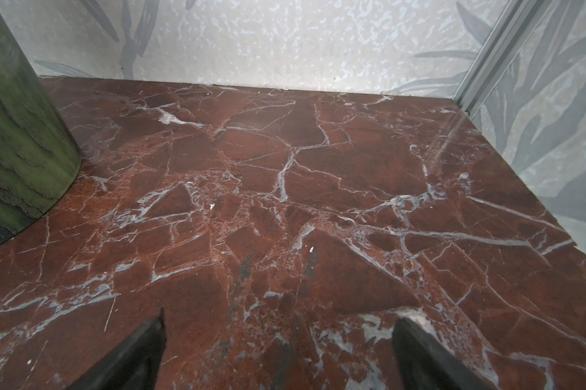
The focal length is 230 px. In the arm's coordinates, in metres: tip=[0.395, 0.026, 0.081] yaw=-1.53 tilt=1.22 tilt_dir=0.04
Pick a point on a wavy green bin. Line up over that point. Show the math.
Wavy green bin: at (18, 154)
Spot straight below the gripper: (270, 365)
Offset right in the image ~ -0.203 m
Offset up in the image ~ 0.122 m
Image right, in the arm's axes = (cos(yaw), sin(yaw)) = (cos(-1.53), sin(-1.53)) = (0.041, -0.999)
Image up, in the arm's axes = (-sin(yaw), cos(yaw)) = (0.999, 0.041)
Move = offset right * image right + offset up * image up = -0.203 * (0.041, -0.999) + 0.122 * (0.999, 0.041) = (0.114, 0.208) m
New position = tip + move = (0.395, 0.026) + (0.114, 0.208) = (0.509, 0.234) m
Distance to move = sqrt(0.114**2 + 0.208**2) = 0.237 m
Lined up before the move (within 0.02 m)? 0.237 >= 0.02, so no
